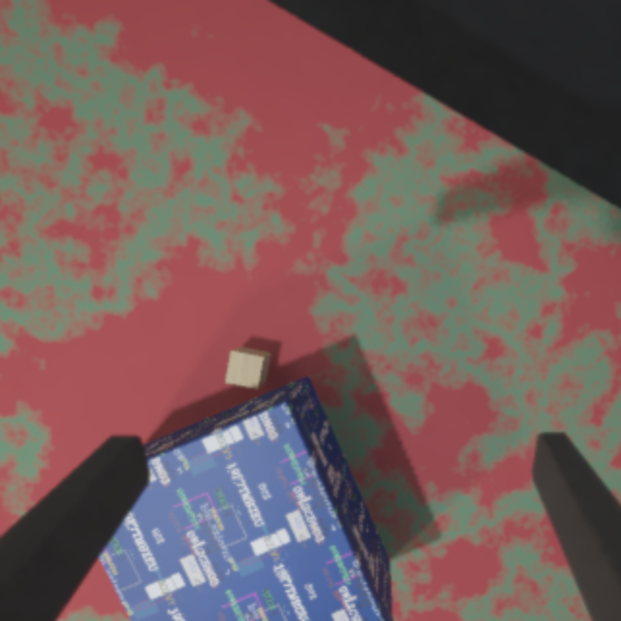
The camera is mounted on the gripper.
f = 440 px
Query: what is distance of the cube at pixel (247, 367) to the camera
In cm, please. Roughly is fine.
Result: 27 centimeters
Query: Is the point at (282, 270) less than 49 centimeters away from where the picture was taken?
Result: Yes
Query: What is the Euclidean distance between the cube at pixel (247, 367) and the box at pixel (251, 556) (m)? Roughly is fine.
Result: 0.10 meters
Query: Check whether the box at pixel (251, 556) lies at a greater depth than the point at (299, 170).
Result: No
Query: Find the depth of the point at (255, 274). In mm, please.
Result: 284 millimeters
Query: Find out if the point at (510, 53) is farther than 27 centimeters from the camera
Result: Yes
